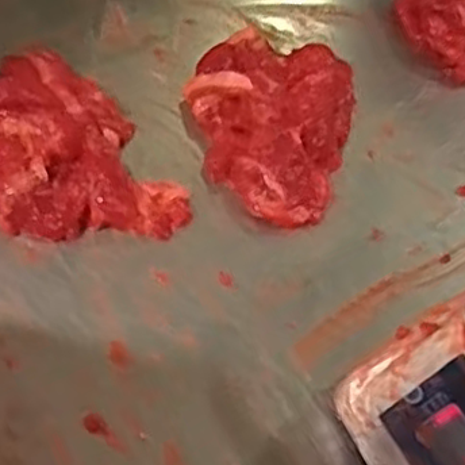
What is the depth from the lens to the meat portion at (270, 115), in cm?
66.8
